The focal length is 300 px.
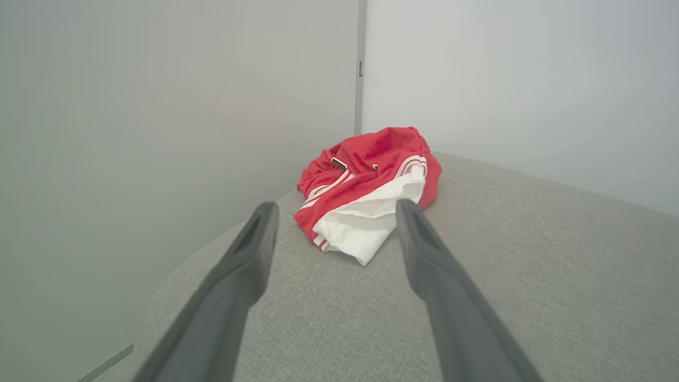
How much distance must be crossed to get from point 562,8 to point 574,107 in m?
0.178

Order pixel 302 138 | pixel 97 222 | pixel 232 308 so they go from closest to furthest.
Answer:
pixel 232 308
pixel 97 222
pixel 302 138

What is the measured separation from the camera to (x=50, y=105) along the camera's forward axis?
0.330 metres

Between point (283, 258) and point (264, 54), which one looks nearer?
point (283, 258)

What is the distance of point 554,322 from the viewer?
220 millimetres

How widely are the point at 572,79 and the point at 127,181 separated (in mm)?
757

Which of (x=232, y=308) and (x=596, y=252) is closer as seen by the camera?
(x=232, y=308)

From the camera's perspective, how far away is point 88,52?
1.121 ft

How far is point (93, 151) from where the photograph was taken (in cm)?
37.7

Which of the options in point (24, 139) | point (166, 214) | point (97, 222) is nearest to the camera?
point (24, 139)

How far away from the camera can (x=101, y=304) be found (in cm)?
43.9

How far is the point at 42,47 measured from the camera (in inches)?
12.13

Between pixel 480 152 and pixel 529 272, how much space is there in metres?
0.474

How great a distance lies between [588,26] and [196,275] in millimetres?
705

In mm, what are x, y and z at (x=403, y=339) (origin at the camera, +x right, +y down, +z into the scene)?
(49, 113, 225)

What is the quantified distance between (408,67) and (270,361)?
2.206 feet

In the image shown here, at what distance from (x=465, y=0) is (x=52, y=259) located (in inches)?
31.42

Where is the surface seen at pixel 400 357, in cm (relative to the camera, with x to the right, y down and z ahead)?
(4.5, 12.1, 21.5)

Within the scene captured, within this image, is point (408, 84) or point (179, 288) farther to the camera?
point (408, 84)

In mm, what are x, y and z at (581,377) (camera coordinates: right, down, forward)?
(164, 127, 188)

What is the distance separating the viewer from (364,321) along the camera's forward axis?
23.9cm

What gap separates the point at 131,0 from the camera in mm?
357

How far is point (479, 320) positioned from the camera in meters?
0.060
